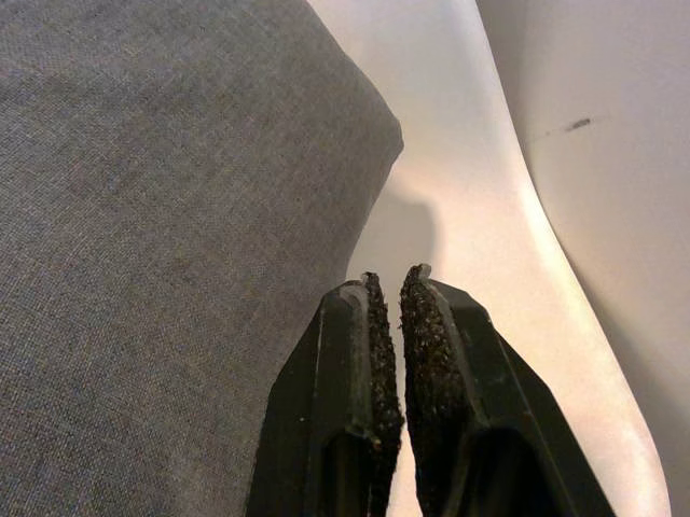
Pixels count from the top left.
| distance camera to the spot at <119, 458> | 142 mm |
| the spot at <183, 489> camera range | 154 mm |
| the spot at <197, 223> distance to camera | 180 mm |
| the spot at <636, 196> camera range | 293 mm |
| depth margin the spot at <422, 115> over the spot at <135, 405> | 245 mm |
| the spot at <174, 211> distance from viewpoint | 174 mm |
